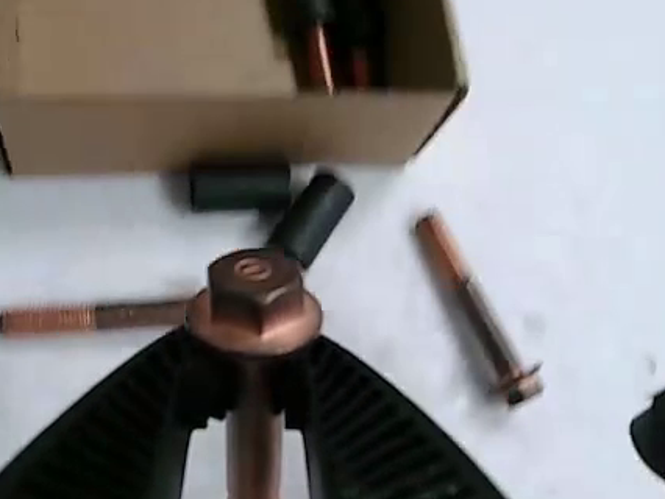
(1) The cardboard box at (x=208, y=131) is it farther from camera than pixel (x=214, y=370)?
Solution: yes
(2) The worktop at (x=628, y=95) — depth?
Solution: approximately 32.5 cm
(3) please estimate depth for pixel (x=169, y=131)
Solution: approximately 22.6 cm
